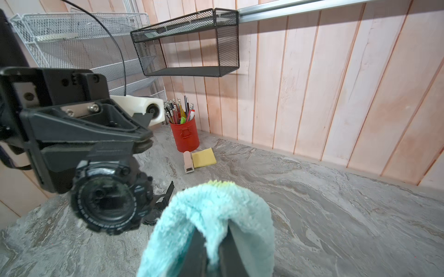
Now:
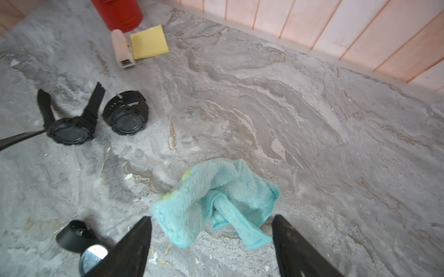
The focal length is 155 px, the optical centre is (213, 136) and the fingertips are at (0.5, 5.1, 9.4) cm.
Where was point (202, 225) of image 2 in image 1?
out of view
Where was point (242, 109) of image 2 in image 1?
[274, 203]
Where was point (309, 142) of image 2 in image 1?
[340, 233]
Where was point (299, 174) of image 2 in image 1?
[340, 264]
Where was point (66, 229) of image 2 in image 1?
out of view
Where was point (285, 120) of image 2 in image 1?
[312, 212]
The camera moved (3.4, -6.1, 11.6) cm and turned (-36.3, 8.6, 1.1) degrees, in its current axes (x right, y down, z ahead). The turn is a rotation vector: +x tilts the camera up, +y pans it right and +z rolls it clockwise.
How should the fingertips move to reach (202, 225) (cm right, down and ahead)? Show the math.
In image 1: out of view, so can't triangulate
Depth by eye ≈ 19.7 cm
Right of the camera ≈ -1.3 cm
Down from the camera ≈ 10.5 cm
From the fingertips = (right, down, depth) − fingertips = (-1.3, 10.5, 19.7) − (0.5, 5.1, 9.4) = (-1.8, 5.4, 10.3) cm
If I closed now, would that point be between the fingertips? no
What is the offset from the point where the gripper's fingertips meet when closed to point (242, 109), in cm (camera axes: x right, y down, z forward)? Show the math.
In image 1: (274, 203)
Lens distortion: small, but non-square pixels can throw off triangulation
Depth by eye ≈ 29.4 cm
Right of the camera ≈ 5.5 cm
Down from the camera ≈ -4.8 cm
From the fingertips = (right, down, depth) − fingertips = (5.5, -4.8, 29.4) − (0.5, 5.1, 9.4) = (5.0, -9.9, 20.0) cm
If I closed now, would that point be between the fingertips? no
